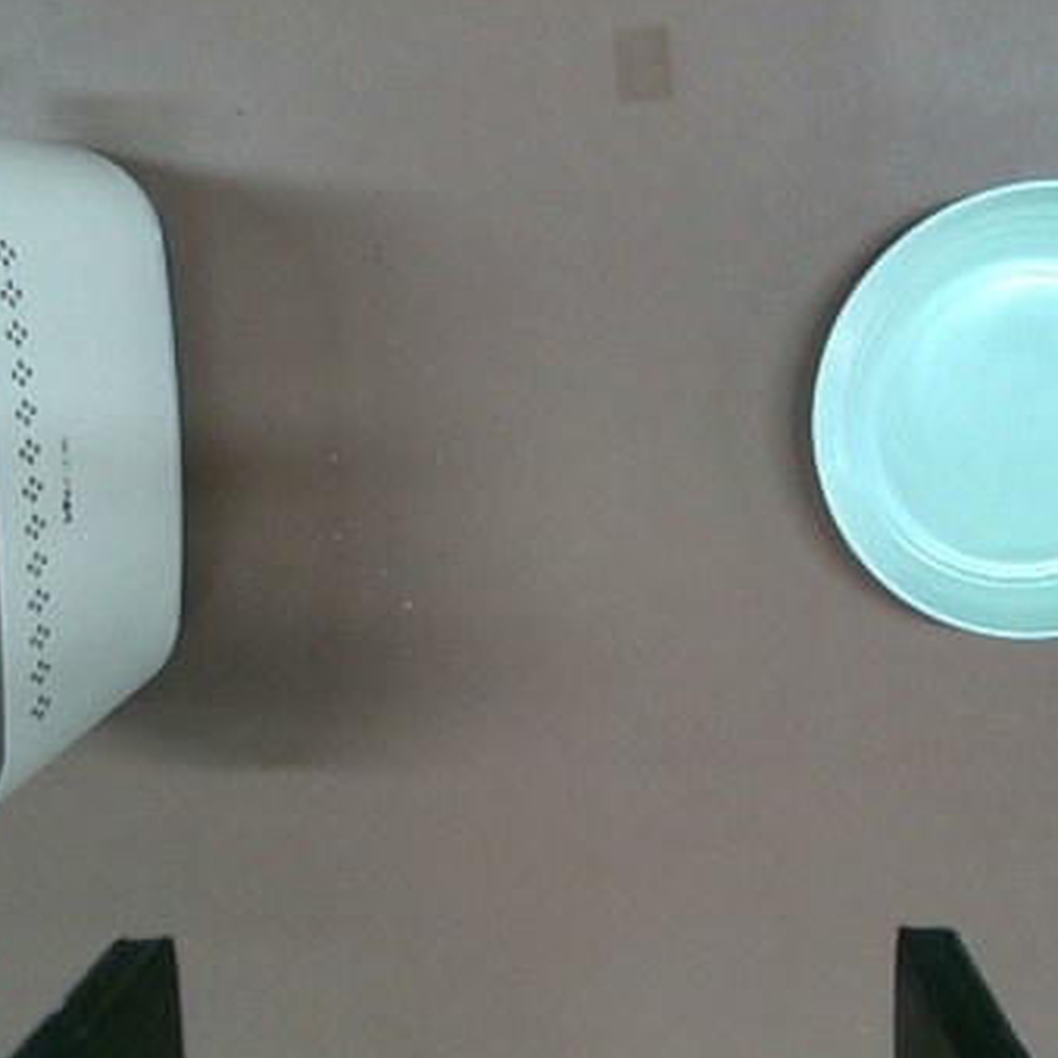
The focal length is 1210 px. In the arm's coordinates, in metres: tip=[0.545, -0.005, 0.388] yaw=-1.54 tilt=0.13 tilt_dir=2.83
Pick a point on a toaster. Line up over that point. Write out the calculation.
Toaster: at (54, 494)
Where the gripper would land: (635, 460)
Gap right in the picture: about -0.201 m
Gap up in the picture: about 0.013 m (as if seen from straight overhead; perspective puts the point's pixel below the landing spot)
Picture right, in the arm's axes = (cos(yaw), sin(yaw)) = (cos(-1.54), sin(-1.54)) = (0.031, -1.000)
Picture up, in the arm's axes = (-sin(yaw), cos(yaw)) = (1.000, 0.031)
Move = gap right * picture right + gap up * picture up = -0.201 * (0.031, -1.000) + 0.013 * (1.000, 0.031) = (0.007, 0.201) m
New position = tip + move = (0.545, -0.005) + (0.007, 0.201) = (0.552, 0.196) m
Distance to move = sqrt(0.007^2 + 0.201^2) = 0.201 m
Lined up to begin with (within 0.02 m)? 0.201 >= 0.02, so no
